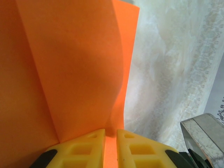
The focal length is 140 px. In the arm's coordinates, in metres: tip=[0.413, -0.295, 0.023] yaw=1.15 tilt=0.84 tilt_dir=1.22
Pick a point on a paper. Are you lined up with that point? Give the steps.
Paper: at (77, 70)
Going straight down, the gripper lands at: (109, 134)
Error right in the picture ≈ -0.019 m
Error up in the picture ≈ 0.050 m
Picture right, in the arm's axes = (cos(yaw), sin(yaw)) = (cos(1.15), sin(1.15)) = (0.408, 0.913)
Picture up, in the arm's axes = (-sin(yaw), cos(yaw)) = (-0.913, 0.408)
Move = error right × picture right + error up × picture up = -0.019 × (0.408, 0.913) + 0.050 × (-0.913, 0.408) = (-0.053, 0.003) m
New position = tip + move = (0.413, -0.295) + (-0.053, 0.003) = (0.360, -0.292) m
Length of the move = √((-0.053)² + 0.003²) = 0.053 m
Lined up (within 0.02 m)? 0.053 ≥ 0.02, so no
